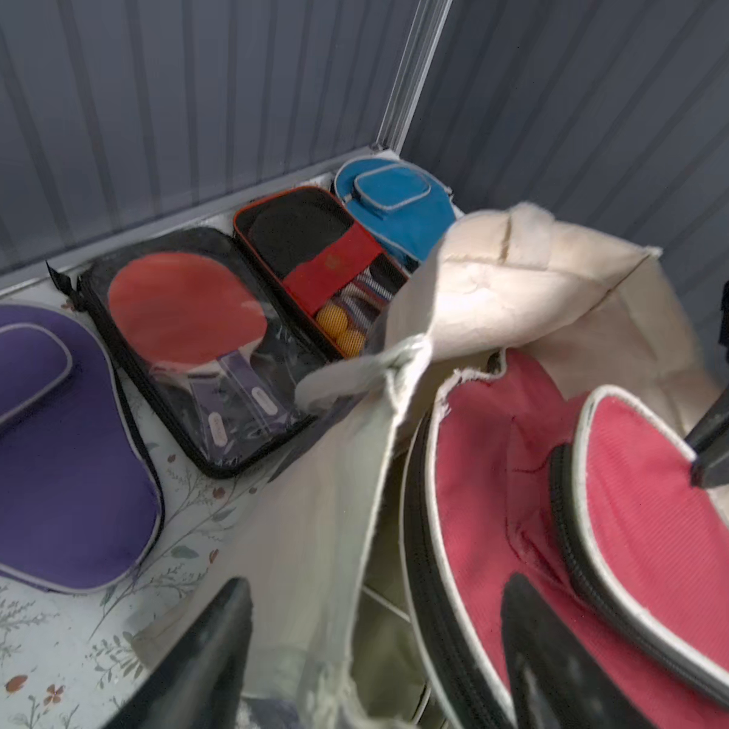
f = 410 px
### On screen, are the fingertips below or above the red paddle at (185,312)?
The fingertips appear below the red paddle at (185,312) in the frame.

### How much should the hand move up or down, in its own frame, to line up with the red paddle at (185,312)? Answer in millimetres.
It's 67 mm down.

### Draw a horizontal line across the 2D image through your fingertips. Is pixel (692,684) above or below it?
Pixel (692,684) appears below the fingertips in the 2D image.

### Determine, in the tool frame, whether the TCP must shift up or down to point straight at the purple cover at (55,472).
Shift down.

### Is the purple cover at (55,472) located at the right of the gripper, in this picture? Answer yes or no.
no

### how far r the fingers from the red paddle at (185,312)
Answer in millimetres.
About 418 mm.

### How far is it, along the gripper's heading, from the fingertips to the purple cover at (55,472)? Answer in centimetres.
Around 21.0 cm forward.

